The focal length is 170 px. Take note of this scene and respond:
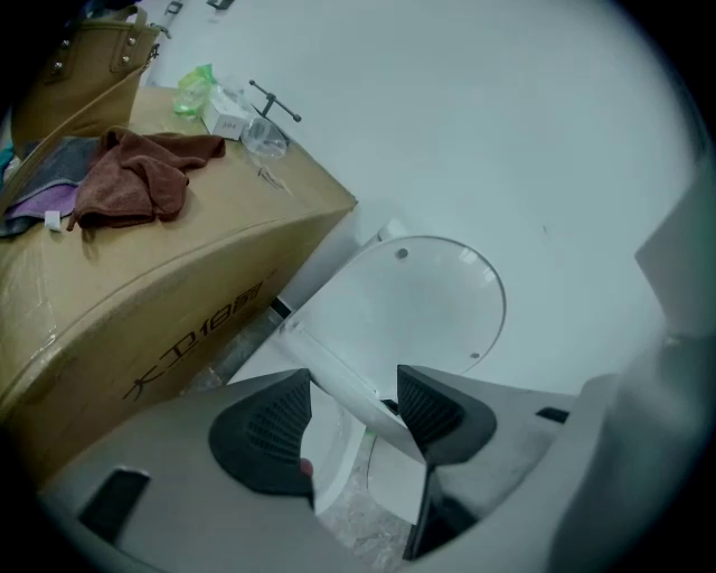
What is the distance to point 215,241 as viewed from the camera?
0.405 feet

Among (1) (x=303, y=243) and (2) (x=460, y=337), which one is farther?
(1) (x=303, y=243)

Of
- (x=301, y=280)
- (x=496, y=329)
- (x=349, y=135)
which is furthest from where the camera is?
(x=301, y=280)

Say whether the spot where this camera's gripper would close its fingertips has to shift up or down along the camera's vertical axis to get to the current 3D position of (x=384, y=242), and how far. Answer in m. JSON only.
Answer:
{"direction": "up", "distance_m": 0.121}

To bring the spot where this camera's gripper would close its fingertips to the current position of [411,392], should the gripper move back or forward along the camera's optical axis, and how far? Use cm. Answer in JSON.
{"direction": "back", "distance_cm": 3.0}

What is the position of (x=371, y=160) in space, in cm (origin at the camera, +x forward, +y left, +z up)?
(37.8, -4.0, 32.7)

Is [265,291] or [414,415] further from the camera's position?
[265,291]

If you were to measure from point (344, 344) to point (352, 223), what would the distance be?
33.8 centimetres

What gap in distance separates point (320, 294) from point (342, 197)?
25.0 cm

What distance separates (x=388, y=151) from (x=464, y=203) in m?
0.232

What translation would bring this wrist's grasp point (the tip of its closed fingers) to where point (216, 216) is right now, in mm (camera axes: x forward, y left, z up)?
(26, 150, 125)

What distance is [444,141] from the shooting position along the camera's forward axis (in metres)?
0.304

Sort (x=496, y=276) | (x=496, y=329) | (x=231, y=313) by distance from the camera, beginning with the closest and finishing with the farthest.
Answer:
(x=496, y=276), (x=496, y=329), (x=231, y=313)

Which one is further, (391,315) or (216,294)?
(391,315)

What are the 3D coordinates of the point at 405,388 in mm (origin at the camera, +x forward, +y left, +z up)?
(85, -28, -58)

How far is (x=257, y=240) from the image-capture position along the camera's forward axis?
0.574ft

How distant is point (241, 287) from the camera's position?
255 mm

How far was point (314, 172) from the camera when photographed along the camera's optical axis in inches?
14.40

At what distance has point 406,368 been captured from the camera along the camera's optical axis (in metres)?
0.090

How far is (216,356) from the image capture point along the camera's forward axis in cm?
50.5

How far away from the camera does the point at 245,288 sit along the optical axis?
28.2 centimetres

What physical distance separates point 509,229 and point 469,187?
0.528 feet

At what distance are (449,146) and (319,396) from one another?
76.0 centimetres

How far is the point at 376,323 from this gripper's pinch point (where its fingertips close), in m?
0.214

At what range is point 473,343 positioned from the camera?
290 millimetres

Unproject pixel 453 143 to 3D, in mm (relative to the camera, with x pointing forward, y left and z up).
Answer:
(300, -233, 343)

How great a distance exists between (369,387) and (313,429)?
20.9 centimetres
